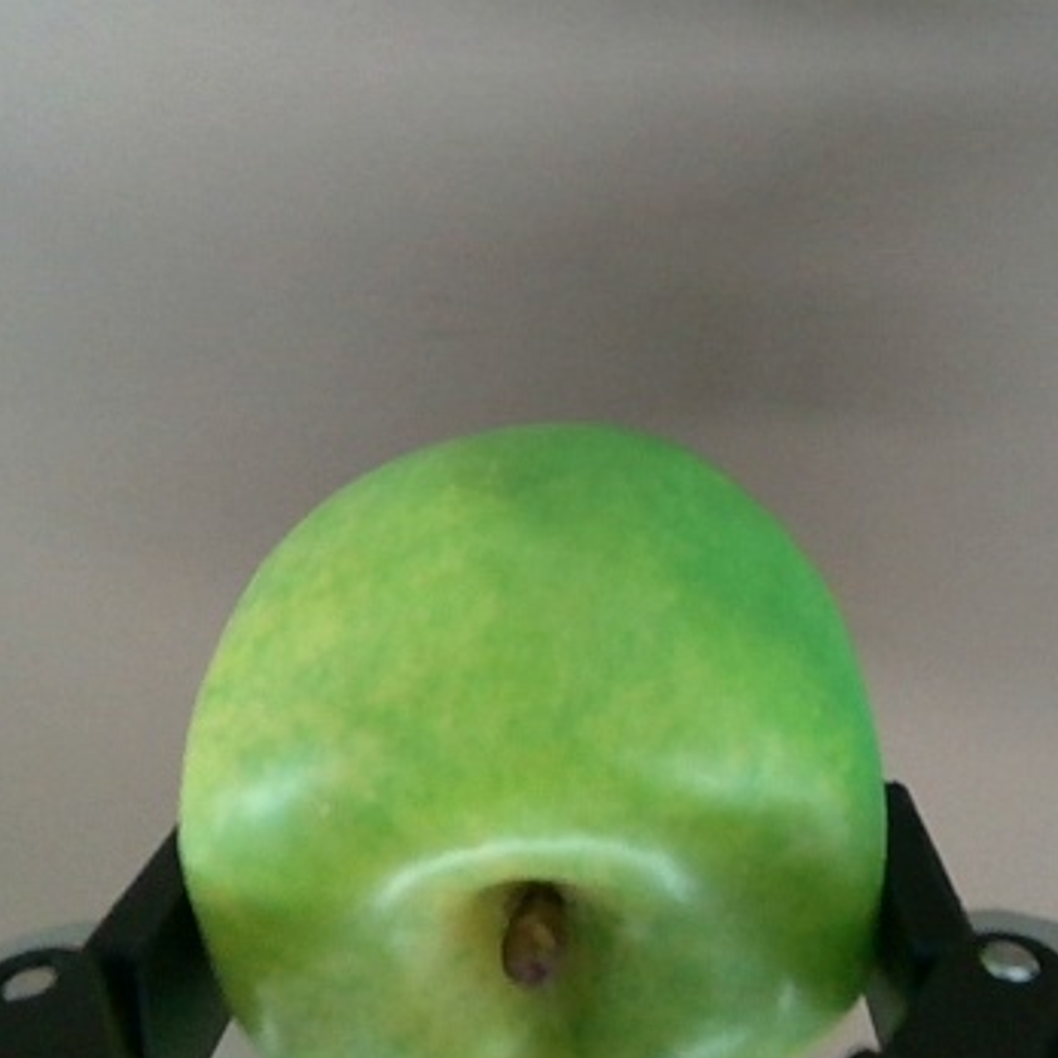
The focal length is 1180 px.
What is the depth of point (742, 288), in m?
0.33
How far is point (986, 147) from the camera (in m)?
0.29
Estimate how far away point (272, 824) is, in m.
0.11
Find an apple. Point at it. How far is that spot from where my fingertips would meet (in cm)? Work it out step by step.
Where the fingertips would meet: pixel (554, 821), depth ≈ 16.4 cm
Apple: pixel (535, 800), depth ≈ 10.5 cm
Forward = object depth - fingertip depth = 10.5 - 16.4 = -5.9 cm
Right of the fingertips ≈ 0.2 cm
Down from the fingertips ≈ -2.3 cm
Distance = √(forward² + right² + down²) = √((-5.9)² + 0.2² + (-2.3)²) = 6.3 cm
